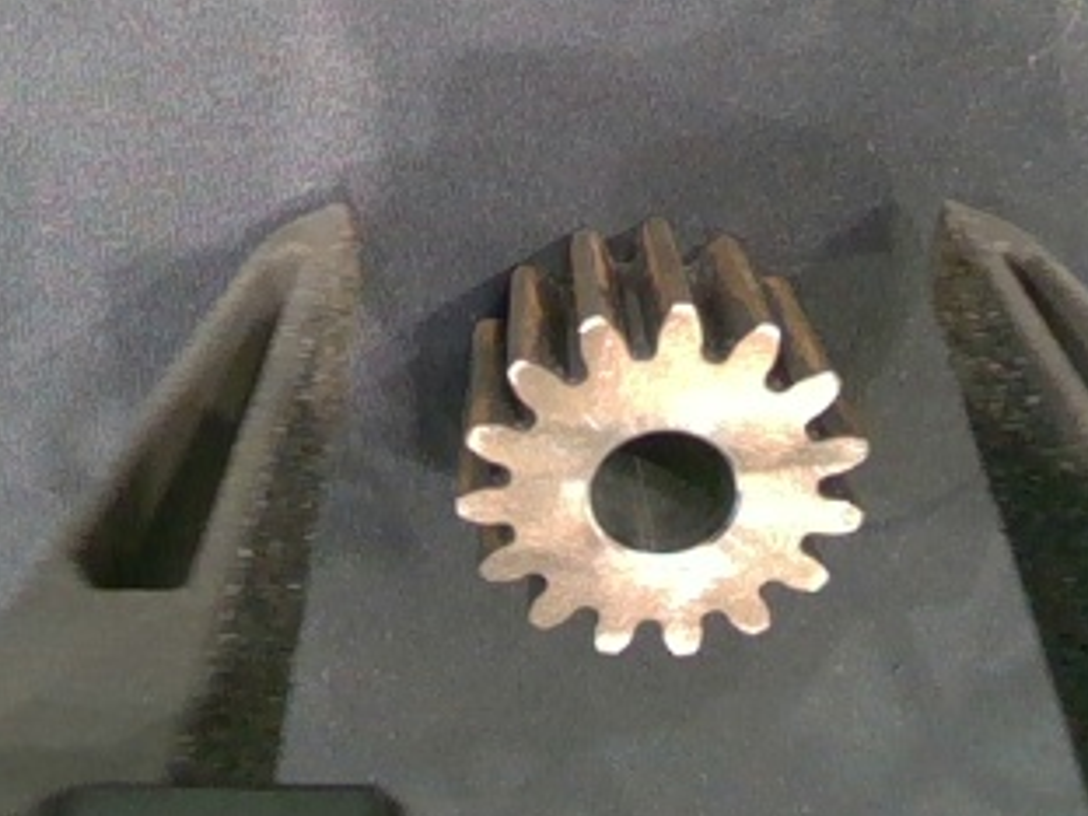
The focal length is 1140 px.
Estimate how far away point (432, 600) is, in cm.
15.3
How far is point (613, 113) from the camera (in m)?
0.128
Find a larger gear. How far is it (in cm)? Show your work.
Location: (648, 362)
Edge pixels: (467, 428), (865, 450)
Size in the image = sqrt((865 - 467)**2 + (450 - 428)**2) = 399 px
Physical size ~ 4.0 cm
Depth = focal length * physical size / size in the image = 1140 * 4.0 / 399 = 11.4 cm
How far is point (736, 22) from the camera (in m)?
0.124
